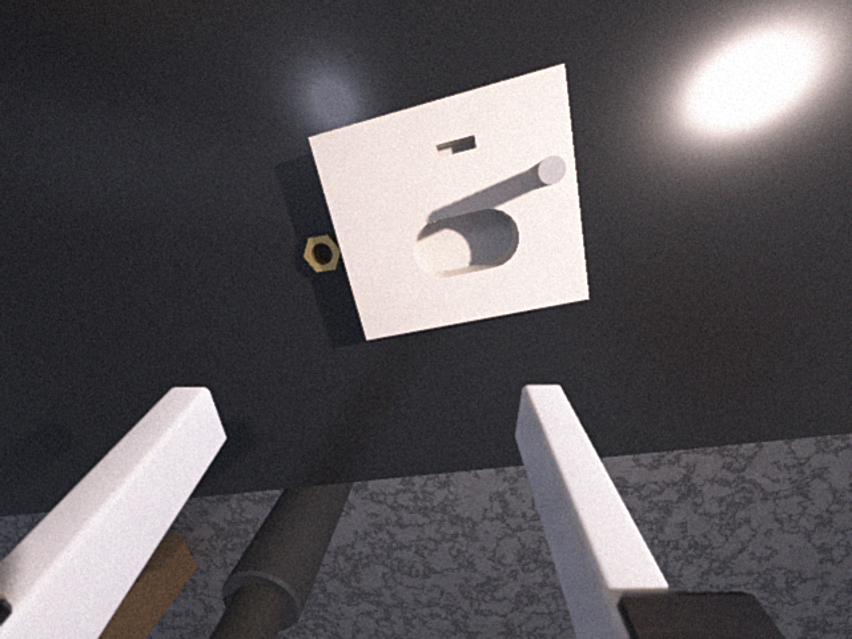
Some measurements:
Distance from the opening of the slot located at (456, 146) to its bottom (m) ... 0.014
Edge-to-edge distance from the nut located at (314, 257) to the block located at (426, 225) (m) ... 0.007
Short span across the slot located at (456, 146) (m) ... 0.008
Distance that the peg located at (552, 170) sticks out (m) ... 0.053
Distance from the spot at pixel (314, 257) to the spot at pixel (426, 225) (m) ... 0.090
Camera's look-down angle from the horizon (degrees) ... 72
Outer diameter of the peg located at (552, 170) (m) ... 0.013
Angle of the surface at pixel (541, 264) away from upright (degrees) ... 90
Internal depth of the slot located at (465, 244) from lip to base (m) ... 0.031
